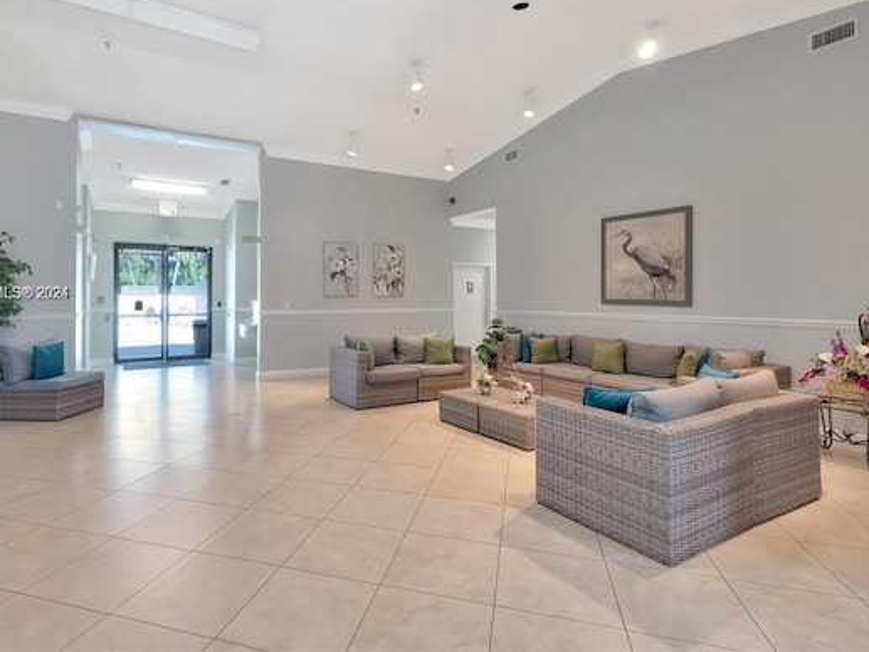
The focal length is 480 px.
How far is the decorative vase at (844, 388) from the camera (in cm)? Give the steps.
Edges: (824, 388), (868, 393)
True size ≈ 36.3 cm
Size in pixels = √((868 − 824)² + (393 − 388)²) = 44 px
Distance from the camera = focal length × true size ÷ size in pixels = 480 × 36.3 ÷ 44 = 396.0 cm
